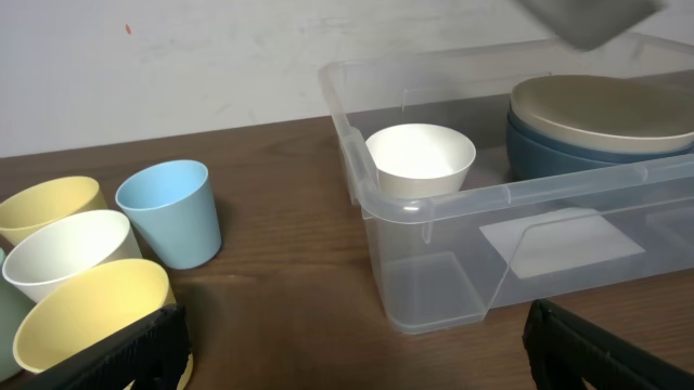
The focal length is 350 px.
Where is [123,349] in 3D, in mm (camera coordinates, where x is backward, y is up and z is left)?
(-70, -31, 45)

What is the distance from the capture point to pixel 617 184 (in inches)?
7.63

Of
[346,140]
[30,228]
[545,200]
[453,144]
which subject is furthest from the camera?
[453,144]

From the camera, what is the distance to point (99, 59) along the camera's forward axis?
503mm

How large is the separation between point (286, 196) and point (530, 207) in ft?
0.950

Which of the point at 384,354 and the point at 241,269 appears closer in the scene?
the point at 384,354

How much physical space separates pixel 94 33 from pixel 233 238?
0.376 m

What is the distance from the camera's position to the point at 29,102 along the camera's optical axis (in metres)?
0.521

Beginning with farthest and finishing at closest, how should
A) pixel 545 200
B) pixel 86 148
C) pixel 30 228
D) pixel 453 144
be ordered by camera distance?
pixel 86 148 > pixel 453 144 > pixel 30 228 > pixel 545 200

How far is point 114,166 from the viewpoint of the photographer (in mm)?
511

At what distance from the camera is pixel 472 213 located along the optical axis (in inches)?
7.20

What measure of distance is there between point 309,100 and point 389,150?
0.731 feet

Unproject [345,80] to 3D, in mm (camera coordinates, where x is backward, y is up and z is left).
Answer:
(-390, 128, 4)

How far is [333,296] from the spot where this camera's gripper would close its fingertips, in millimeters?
213

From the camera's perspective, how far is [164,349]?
3.28 inches

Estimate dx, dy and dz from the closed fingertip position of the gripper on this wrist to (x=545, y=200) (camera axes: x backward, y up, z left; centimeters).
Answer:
(-9.4, 3.1, -10.7)

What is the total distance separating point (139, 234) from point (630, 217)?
0.406 meters

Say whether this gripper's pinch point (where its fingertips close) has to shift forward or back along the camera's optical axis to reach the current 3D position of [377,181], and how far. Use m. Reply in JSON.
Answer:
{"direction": "forward", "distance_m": 0.106}

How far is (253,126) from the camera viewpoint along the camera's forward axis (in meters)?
0.594

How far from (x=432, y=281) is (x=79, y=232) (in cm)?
27.6

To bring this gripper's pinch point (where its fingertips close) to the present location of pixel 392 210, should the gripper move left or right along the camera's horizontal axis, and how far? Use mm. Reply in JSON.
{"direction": "right", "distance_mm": 23}

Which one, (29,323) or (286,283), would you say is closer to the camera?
(29,323)

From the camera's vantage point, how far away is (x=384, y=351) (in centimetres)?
25.9

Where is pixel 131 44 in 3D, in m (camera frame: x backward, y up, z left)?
(-0.500, 0.217, 0.312)

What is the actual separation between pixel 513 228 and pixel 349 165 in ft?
0.341

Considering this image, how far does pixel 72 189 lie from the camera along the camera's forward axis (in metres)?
0.321

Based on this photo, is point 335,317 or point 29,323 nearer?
point 29,323
